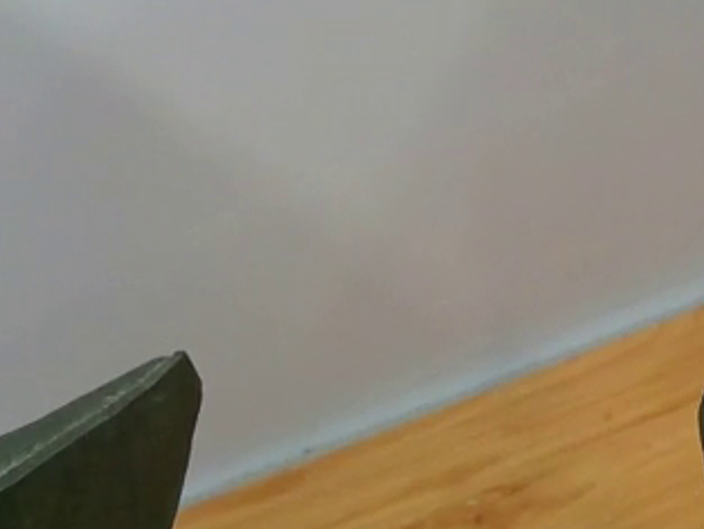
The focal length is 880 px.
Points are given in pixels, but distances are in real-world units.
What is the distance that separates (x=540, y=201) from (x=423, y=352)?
179 mm

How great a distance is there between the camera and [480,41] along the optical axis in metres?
0.714

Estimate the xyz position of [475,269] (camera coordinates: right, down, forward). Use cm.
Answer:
(11.4, 0.4, 80.1)

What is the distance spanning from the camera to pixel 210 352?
799 mm

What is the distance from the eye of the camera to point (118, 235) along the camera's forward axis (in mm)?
743

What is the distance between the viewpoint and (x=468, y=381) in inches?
32.88

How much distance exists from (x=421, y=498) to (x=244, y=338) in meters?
0.212

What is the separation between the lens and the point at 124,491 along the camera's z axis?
123 millimetres

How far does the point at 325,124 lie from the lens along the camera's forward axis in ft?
2.389

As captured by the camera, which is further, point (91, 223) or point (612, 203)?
point (612, 203)

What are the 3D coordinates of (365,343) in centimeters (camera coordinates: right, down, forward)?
(1.4, 7.3, 81.7)

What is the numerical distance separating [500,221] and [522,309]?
0.312 ft

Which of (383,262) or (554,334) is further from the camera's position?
(554,334)

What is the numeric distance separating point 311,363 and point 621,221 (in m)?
0.316

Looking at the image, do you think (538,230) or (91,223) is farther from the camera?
(538,230)

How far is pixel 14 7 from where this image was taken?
0.661m

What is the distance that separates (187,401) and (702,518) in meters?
0.552

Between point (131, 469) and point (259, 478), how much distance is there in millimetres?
721

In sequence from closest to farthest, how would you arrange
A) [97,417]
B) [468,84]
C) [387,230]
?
[97,417] → [468,84] → [387,230]

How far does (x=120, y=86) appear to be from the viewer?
0.694 m

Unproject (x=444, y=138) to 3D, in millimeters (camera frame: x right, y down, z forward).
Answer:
(79, -107, 746)

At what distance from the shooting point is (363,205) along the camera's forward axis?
2.497 feet

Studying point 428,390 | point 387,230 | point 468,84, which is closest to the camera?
point 468,84
